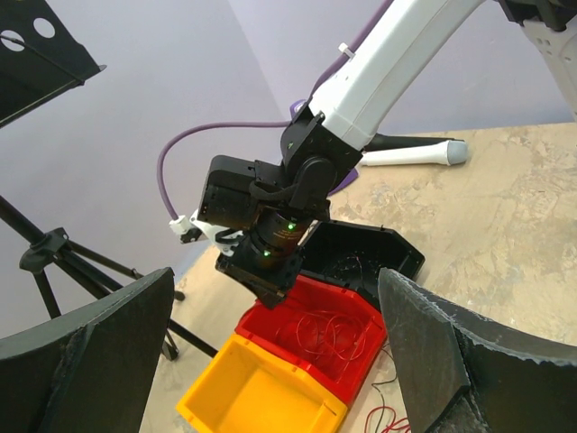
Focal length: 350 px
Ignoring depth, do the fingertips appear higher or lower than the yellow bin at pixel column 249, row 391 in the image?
In the image, the fingertips appear higher than the yellow bin at pixel column 249, row 391.
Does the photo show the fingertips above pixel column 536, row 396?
Yes.
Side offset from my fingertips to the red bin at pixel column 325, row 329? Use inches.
It's 2.3 in right.
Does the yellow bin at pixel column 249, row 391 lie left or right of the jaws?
Confirmed: left.
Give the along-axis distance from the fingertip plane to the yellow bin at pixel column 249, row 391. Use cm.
I'd say 7.1 cm.
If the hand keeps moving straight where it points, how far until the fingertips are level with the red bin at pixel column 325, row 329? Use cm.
Still 15.0 cm.
